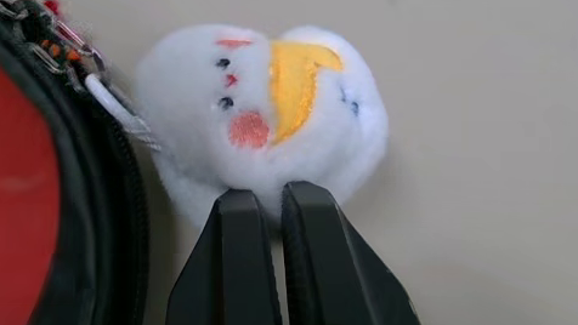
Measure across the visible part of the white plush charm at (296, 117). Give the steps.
True span: about 5.4 cm
Opposite edges: (149, 131), (383, 109)
Apparent span = sqrt((383 - 149)^2 + (131 - 109)^2) = 235 px
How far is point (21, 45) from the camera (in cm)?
12.4
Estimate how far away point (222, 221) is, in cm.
7.6
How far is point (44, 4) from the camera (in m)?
0.141
